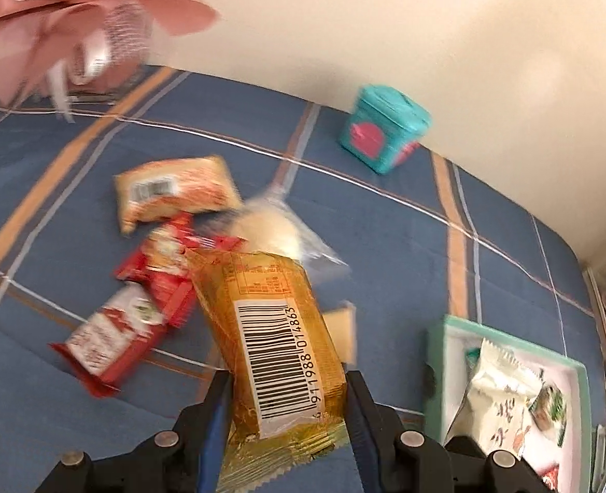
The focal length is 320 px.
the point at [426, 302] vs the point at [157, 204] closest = the point at [157, 204]
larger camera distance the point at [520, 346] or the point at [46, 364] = the point at [520, 346]
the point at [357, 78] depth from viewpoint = 40 centimeters
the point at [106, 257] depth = 21 centimeters
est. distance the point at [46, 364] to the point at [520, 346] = 42 centimeters
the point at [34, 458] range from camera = 11 centimeters
